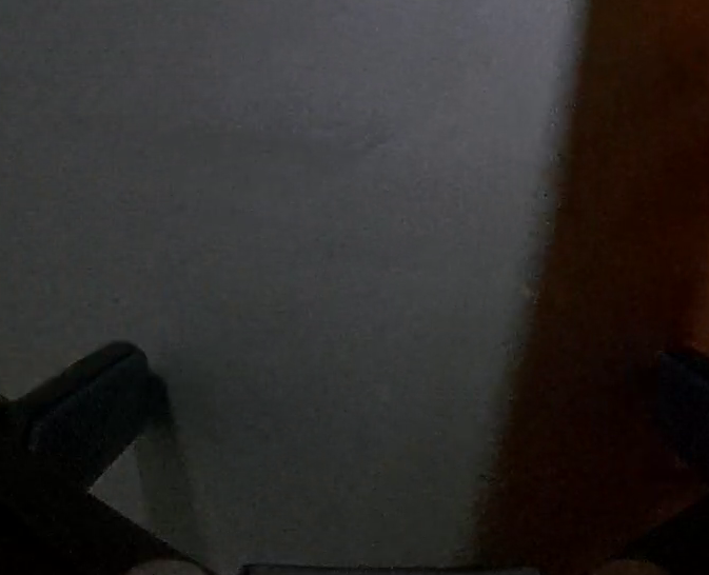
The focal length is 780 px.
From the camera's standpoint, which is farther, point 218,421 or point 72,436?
point 218,421

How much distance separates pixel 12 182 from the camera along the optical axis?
0.156 meters

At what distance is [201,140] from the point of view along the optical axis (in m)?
0.139

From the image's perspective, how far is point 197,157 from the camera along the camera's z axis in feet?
0.454

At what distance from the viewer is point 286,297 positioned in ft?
0.422

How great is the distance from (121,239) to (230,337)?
0.099 ft

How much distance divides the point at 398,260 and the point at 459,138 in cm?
2.1

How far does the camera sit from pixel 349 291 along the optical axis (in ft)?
0.408

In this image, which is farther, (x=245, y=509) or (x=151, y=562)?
(x=245, y=509)

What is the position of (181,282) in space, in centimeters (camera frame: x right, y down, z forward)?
(-3.0, 0.0, 13.7)

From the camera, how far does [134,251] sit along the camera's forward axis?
0.464 ft

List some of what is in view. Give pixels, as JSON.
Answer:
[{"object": "sheet", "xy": [196, 90]}]

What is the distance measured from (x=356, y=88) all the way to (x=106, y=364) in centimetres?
6.0

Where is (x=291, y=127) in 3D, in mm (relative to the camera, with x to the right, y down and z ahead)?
(-11, -27, 132)

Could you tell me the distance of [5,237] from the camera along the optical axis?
155 millimetres

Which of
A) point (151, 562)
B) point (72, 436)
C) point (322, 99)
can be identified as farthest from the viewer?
point (322, 99)

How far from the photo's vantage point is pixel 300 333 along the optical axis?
0.416 ft

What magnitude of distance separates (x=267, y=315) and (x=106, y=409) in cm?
3.1
